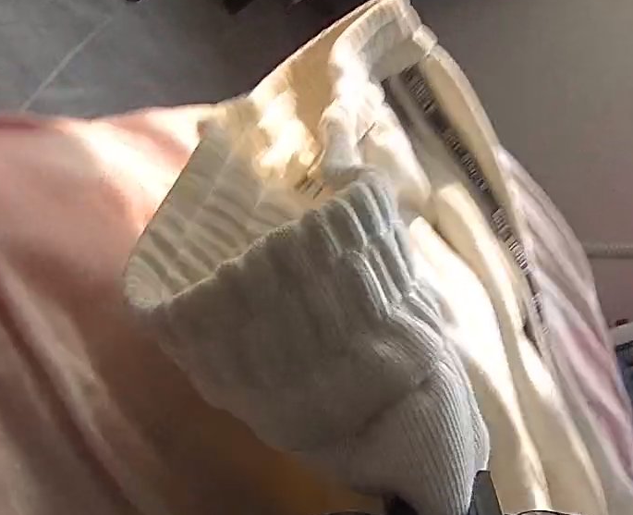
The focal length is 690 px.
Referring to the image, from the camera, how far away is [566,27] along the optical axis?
1562mm

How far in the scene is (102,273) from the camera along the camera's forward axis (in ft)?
0.653

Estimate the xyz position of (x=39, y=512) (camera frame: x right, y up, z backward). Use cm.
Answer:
(-7.0, -5.9, -15.1)

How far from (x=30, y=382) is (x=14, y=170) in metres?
0.069

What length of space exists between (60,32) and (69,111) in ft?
0.501

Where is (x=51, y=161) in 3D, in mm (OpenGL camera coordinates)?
(-88, 32, -216)

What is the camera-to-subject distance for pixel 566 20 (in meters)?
1.560

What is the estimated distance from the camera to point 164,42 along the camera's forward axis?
1.293m

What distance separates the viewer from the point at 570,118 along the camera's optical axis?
157.6 centimetres

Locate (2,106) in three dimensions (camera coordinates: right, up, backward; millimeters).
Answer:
(-475, 228, -940)

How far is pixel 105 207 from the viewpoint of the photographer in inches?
8.60

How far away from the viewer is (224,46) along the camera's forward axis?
4.763 ft

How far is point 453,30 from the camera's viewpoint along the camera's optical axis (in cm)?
170.8

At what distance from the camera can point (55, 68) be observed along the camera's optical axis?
105.0 cm
